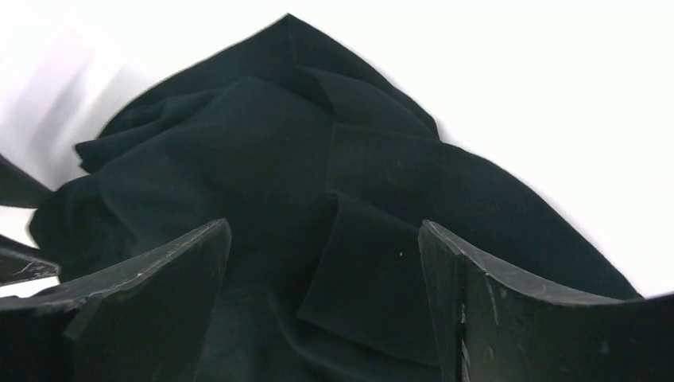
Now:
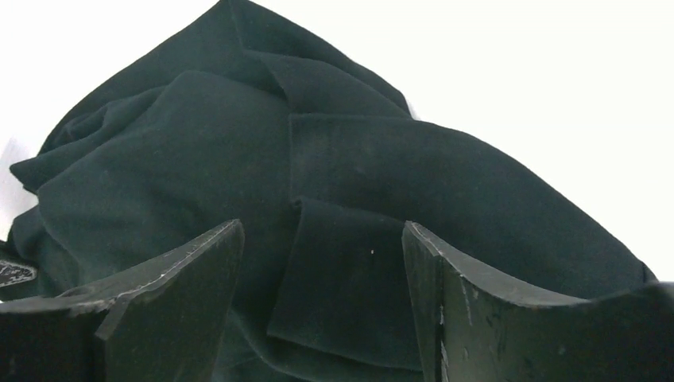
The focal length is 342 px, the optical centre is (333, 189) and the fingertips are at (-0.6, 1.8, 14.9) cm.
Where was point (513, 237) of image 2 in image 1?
[524, 258]
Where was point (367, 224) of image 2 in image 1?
[396, 227]
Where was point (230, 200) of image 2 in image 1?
[271, 194]
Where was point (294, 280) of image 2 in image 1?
[326, 272]
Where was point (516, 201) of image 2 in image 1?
[530, 226]
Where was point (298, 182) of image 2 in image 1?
[334, 184]
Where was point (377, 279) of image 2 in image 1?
[400, 281]
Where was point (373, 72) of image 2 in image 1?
[409, 97]
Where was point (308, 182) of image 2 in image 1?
[344, 185]
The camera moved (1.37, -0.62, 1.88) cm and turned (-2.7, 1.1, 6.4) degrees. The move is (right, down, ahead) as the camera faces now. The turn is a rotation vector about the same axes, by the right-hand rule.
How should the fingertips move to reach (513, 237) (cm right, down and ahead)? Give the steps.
Same point in image 1: (524, 258)
Lens distortion: small
Corrected for the turn = (524, 258) rotated by (2.7, -1.1, -6.4) degrees = (520, 220)
Disparity in y = 220 - 237 = -17 px
Pixels from centre = 220 - 189 = 31 px
Depth = (focal length · move down - pixels from centre · move ahead) / disparity = (342 · (-0.62) - 31 · 1.88) / (-17) = (-212.04 - 58.28) / (-17) = -270.32 / (-17) = 15.9 cm
Right of the camera = (x - centre x) · depth / focal length = (513 - 333) · 15.9 / 342 = 8.4 cm
Down from the camera = (y - centre y) · depth / focal length = (237 - 189) · 15.9 / 342 = 2.2 cm
From the fingertips = (right, down, depth) - fingertips = (8.4, 2.2, 15.9) - (-0.6, 1.8, 14.9) = (9.0, 0.4, 1.0) cm
Between the fingers? no
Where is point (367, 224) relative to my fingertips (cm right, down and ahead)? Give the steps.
Same point in image 1: (396, 227)
Lens distortion: small
Corrected for the turn = (396, 227) rotated by (2.7, -1.1, -6.4) degrees = (392, 204)
Disparity in x = 392 - 367 = 25 px
Pixels from centre = 392 - 333 = 59 px
Depth = (focal length · move right - pixels from centre · move ahead) / disparity = (342 · 1.37 - 59 · 1.88) / 25 = (468.54 - 110.92) / 25 = 357.62 / 25 = 14.3 cm
Right of the camera = (x - centre x) · depth / focal length = (367 - 333) · 14.3 / 342 = 1.4 cm
Down from the camera = (y - centre y) · depth / focal length = (224 - 189) · 14.3 / 342 = 1.5 cm
From the fingertips = (right, down, depth) - fingertips = (1.4, 1.5, 14.3) - (-0.6, 1.8, 14.9) = (2.0, -0.3, -0.6) cm
Between the fingers? maybe
